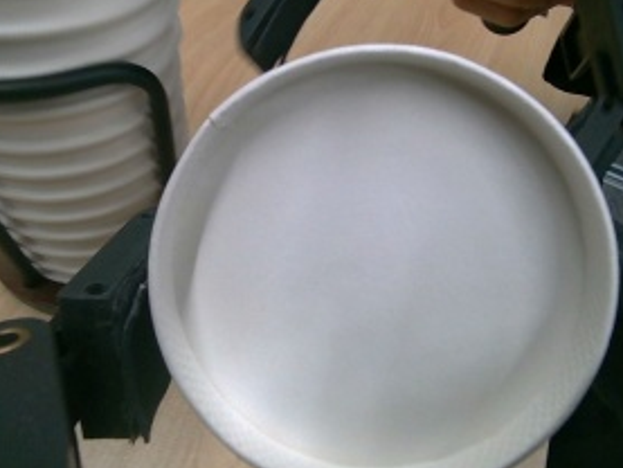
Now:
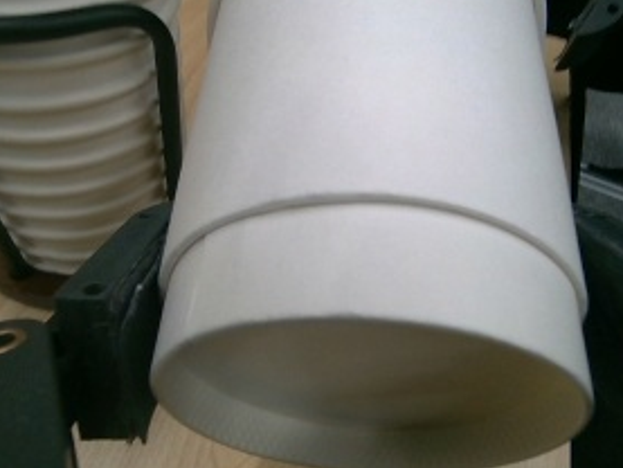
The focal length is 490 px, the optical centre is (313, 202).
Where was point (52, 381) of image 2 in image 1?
on the gripper
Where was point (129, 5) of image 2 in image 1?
[122, 63]
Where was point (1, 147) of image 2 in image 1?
[11, 180]
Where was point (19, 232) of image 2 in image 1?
[30, 249]
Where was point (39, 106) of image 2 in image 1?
[43, 150]
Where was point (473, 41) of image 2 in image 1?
[410, 147]
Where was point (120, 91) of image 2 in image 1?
[119, 132]
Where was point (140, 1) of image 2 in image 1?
[133, 56]
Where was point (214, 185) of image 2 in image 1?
[164, 273]
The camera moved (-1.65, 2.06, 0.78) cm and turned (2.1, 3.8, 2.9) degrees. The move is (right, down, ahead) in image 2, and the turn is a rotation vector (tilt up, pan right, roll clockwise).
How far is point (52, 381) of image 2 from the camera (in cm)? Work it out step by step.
Same point in image 1: it moves with the camera, so can't triangulate
Depth by eye ~ 5.6 cm
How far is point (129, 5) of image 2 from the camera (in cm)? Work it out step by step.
Same point in image 1: (122, 63)
Lens distortion: small
Without the rotation = (122, 63) rotated by (-2.1, -3.8, -2.9) degrees = (79, 89)
Parallax in y = 89 - 5 = 84 px
Pixels from centre = 89 - 202 = -113 px
Depth = (focal length * move down - pixels from centre * move ahead) / parallax = (490 * 2.06 - (-113) * 0.78) / 84 = (1009.4 - (-88.14)) / 84 = 1097.54 / 84 = 13.1 cm
